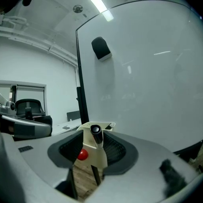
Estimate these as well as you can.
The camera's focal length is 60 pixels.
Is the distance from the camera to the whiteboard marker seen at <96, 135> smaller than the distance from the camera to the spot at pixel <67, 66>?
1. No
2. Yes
2. Yes
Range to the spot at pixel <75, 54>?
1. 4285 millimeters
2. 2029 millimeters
2. 2029 millimeters
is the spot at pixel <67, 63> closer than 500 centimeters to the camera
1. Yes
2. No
1. Yes
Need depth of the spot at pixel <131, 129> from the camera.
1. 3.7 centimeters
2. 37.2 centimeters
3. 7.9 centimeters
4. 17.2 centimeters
4. 17.2 centimeters
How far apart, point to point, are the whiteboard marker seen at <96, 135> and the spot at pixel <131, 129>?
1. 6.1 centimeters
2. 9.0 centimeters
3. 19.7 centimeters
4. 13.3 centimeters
4. 13.3 centimeters
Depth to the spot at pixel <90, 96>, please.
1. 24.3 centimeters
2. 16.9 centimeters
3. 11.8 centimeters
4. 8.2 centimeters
1. 24.3 centimeters
